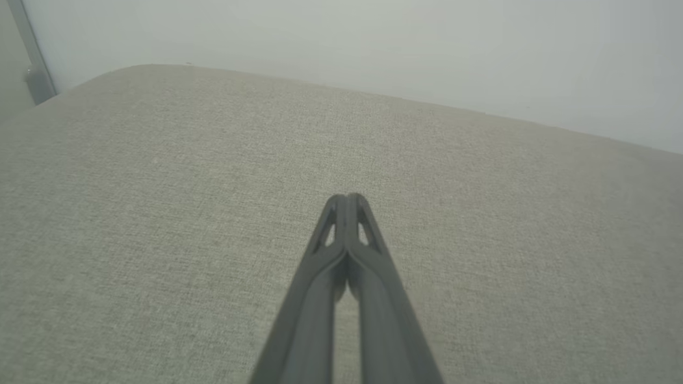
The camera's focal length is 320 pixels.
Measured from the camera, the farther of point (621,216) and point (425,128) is point (425,128).
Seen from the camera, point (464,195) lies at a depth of 28 cm.
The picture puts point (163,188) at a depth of 25 cm.
